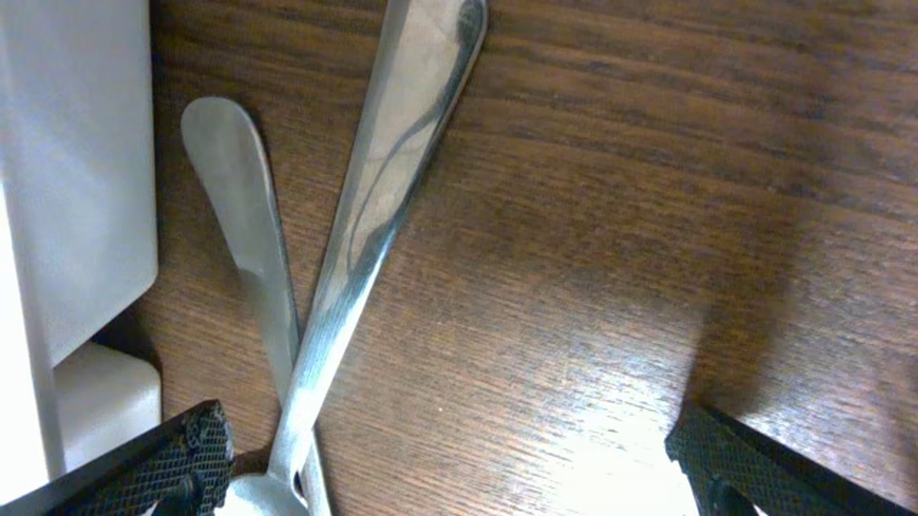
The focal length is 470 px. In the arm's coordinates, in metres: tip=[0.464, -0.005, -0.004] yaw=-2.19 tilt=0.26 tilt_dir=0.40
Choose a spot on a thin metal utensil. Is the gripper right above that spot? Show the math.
Thin metal utensil: at (221, 138)
Going straight down, the gripper lands at: (466, 393)
Offset right in the image ~ -0.054 m
Offset up in the image ~ 0.056 m
Image right, in the arm's axes = (cos(yaw), sin(yaw)) = (cos(-2.19), sin(-2.19)) = (-0.580, -0.814)
Image up, in the arm's axes = (-sin(yaw), cos(yaw)) = (0.814, -0.580)
Move = offset right * image right + offset up * image up = -0.054 * (-0.580, -0.814) + 0.056 * (0.814, -0.580) = (0.077, 0.011) m
Target = tip + move = (0.464, -0.005) + (0.077, 0.011) = (0.541, 0.006) m
Length of the move = sqrt(0.077**2 + 0.011**2) = 0.078 m
Lined up (within 0.02 m)? 0.078 >= 0.02, so no
